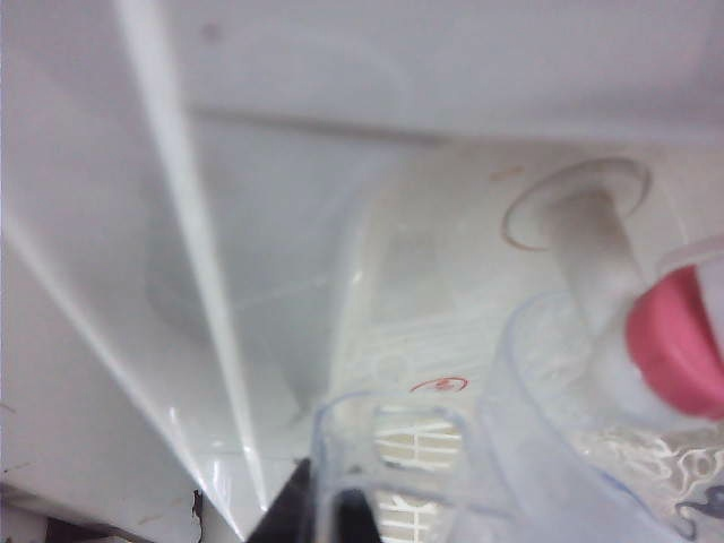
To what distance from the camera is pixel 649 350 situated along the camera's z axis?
8.2 cm

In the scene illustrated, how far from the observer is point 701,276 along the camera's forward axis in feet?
0.25

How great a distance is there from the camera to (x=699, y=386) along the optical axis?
77 mm

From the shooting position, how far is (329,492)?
3.27 inches

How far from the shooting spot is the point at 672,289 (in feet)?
0.26

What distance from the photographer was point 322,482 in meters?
0.09

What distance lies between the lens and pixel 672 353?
78mm

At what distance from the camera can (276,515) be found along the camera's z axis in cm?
7.9
